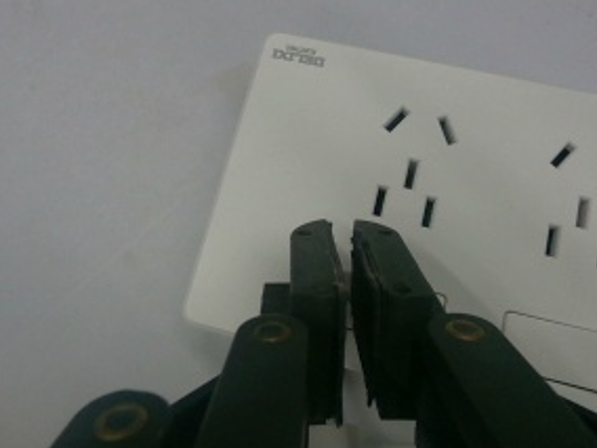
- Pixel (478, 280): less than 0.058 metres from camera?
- No.
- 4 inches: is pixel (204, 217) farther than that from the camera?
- Yes.
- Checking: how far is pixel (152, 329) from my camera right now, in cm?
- 14.1 centimetres.
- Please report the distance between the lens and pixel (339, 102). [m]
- 0.127 metres.
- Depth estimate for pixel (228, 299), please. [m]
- 0.117 metres.
